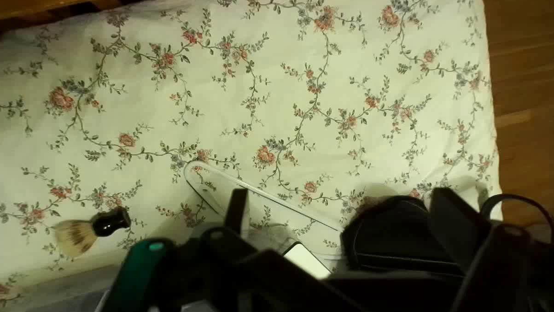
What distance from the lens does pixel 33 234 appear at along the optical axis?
0.565 meters

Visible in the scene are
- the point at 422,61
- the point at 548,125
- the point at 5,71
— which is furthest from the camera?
the point at 548,125

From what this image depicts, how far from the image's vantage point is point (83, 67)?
528 mm

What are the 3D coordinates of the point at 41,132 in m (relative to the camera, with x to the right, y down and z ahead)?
(-0.366, -0.037, 0.528)

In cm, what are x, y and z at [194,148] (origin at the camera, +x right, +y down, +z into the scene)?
(-14.3, -1.4, 58.7)

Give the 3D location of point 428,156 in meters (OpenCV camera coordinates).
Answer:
(0.308, 0.000, 0.685)

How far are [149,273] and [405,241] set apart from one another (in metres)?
0.549

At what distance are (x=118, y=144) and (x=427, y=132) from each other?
1.881 feet

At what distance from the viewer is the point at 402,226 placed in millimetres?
587

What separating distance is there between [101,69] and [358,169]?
1.578ft

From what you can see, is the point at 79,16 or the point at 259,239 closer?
the point at 79,16

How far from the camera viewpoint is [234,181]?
2.016 ft

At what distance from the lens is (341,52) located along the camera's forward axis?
604 mm

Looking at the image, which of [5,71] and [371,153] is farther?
[371,153]

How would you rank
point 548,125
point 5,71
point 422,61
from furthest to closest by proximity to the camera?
point 548,125
point 422,61
point 5,71

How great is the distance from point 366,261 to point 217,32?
1.538ft

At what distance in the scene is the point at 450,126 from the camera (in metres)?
0.682

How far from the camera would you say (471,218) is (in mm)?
126

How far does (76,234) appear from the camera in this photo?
0.580 meters

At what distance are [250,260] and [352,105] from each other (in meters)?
0.570

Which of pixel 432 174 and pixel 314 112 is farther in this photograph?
pixel 432 174

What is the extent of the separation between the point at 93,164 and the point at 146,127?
10.5 centimetres

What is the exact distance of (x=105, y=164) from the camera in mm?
562
